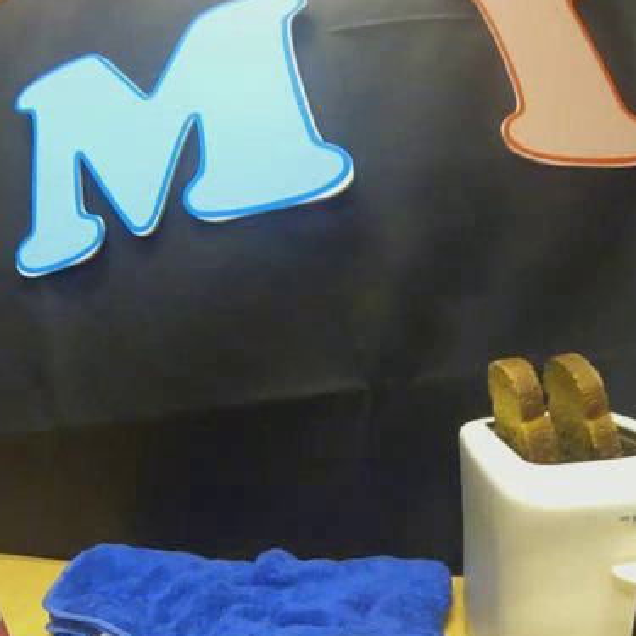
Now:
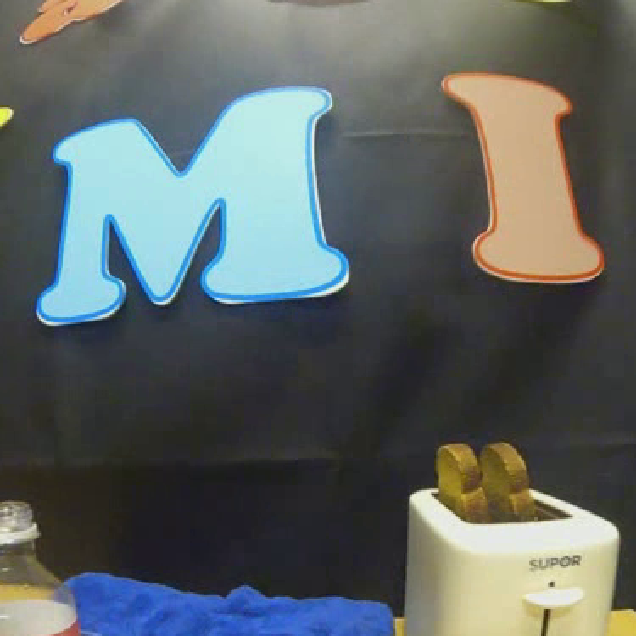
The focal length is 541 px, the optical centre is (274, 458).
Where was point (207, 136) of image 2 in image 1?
[173, 55]
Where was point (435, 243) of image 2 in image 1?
[452, 129]
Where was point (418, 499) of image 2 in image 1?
[469, 433]
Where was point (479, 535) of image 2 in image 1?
[548, 480]
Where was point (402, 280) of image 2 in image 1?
[419, 172]
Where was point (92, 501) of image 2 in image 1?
[105, 461]
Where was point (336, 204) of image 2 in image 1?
[328, 100]
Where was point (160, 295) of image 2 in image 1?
[141, 226]
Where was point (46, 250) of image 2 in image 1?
[20, 200]
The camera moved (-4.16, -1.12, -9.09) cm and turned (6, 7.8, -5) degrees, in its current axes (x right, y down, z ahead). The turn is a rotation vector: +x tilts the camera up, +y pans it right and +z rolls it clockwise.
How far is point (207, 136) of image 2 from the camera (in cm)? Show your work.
Match in image 1: (173, 55)
Lens distortion: too large to triangulate
Estimated depth ≈ 52.1 cm
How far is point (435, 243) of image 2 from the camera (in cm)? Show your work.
Match in image 1: (452, 129)
Lens distortion: too large to triangulate
Estimated depth ≈ 49.8 cm
